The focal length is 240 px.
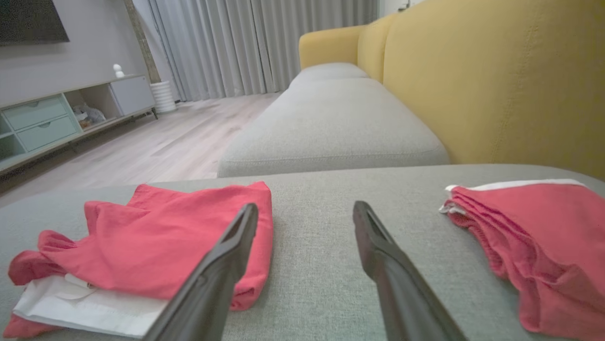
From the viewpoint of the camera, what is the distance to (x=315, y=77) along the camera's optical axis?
1.700 meters

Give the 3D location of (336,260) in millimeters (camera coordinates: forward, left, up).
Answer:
(198, -30, -77)

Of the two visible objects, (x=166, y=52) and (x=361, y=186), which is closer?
(x=361, y=186)

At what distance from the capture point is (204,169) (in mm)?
1342

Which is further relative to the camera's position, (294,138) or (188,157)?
(188,157)

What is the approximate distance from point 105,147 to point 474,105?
8.405ft

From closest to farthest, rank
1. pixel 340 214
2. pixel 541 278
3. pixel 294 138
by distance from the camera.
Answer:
pixel 541 278 < pixel 340 214 < pixel 294 138

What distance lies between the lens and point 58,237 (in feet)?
0.662

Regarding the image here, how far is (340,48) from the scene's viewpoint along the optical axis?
2494 mm

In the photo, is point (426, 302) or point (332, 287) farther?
point (332, 287)

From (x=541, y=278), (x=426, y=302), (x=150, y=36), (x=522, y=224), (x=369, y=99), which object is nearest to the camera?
(x=426, y=302)

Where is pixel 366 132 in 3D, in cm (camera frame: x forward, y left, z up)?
(56.4, -14.9, 8.9)

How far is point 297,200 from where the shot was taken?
294mm

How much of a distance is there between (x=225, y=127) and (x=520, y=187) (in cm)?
212.2

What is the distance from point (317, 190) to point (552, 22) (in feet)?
1.480

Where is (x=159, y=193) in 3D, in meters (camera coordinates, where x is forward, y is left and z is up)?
(0.287, 0.176, -0.028)

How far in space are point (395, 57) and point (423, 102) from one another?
1.613ft

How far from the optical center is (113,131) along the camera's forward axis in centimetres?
248.7

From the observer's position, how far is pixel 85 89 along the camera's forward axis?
220.9cm

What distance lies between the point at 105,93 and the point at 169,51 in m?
1.599

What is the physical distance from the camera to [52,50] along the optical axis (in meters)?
1.997

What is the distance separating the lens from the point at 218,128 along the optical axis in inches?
83.09

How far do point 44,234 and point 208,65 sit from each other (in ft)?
12.614
